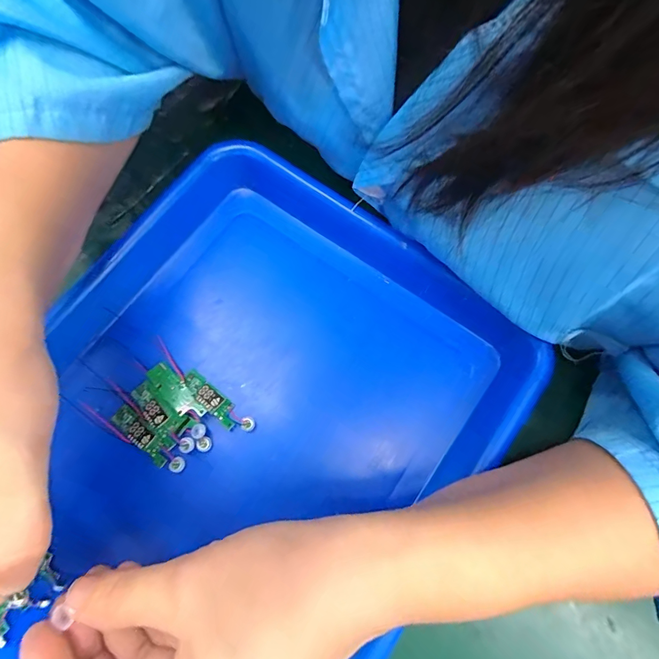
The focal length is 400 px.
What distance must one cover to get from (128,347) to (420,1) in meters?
0.227

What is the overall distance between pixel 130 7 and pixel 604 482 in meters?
0.301

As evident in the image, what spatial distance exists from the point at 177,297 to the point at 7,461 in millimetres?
144

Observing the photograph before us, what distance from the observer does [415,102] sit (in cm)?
17.3

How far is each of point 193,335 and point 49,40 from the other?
0.524 feet

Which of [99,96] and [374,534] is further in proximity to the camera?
[99,96]

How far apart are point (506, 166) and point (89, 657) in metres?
0.242

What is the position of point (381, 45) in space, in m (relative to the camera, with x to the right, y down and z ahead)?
(0.022, -0.121, 0.172)

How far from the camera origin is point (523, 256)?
17.8 cm

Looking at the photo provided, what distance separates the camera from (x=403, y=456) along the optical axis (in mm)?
239

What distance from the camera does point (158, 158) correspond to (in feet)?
0.933

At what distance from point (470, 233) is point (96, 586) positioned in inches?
8.19

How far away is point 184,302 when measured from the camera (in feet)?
0.857

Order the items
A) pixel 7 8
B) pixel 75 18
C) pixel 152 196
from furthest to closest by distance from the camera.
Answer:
pixel 152 196 → pixel 75 18 → pixel 7 8

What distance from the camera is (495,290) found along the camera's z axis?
20.1 centimetres

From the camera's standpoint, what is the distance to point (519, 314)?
20.5cm

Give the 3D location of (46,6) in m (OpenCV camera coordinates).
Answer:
(-0.132, -0.150, 0.188)

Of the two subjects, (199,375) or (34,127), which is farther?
(199,375)

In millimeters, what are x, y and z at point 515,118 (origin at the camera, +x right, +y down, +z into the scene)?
(72, -81, 155)

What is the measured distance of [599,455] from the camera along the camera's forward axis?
6.84 inches

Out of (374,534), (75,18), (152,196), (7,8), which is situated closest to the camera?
(374,534)

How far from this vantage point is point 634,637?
0.674 feet
